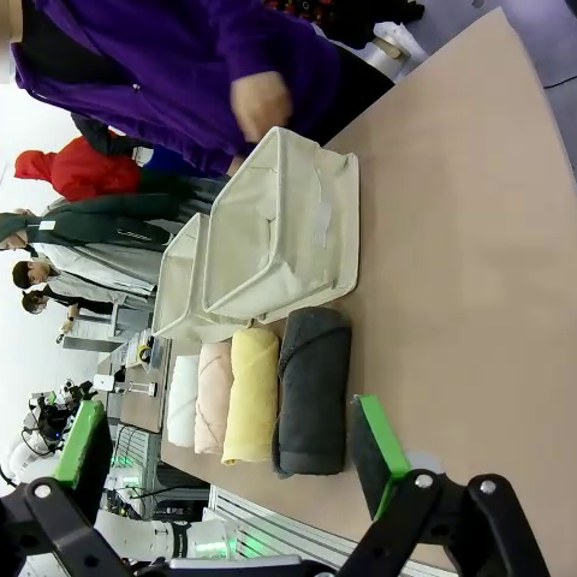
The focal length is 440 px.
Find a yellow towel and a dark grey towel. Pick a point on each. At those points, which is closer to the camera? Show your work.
Yellow towel: at (251, 420), depth ~ 64.8 cm
Dark grey towel: at (310, 432), depth ~ 49.2 cm
Depths: 49.2 < 64.8
Closer: dark grey towel
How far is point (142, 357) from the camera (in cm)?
239.2
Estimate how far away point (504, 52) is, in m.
0.373
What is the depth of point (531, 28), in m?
1.119
